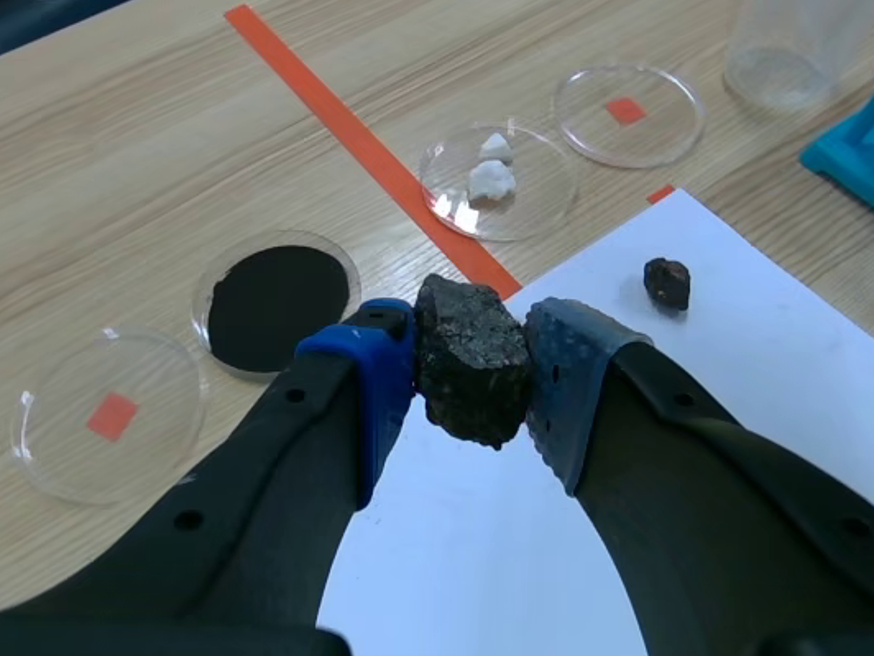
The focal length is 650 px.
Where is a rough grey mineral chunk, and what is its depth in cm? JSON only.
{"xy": [472, 357], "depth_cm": 13.7}
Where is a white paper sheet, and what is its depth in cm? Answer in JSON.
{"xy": [477, 597], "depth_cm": 26.6}
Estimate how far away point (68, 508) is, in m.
0.293
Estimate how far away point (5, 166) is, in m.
0.408
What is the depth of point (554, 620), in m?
0.260
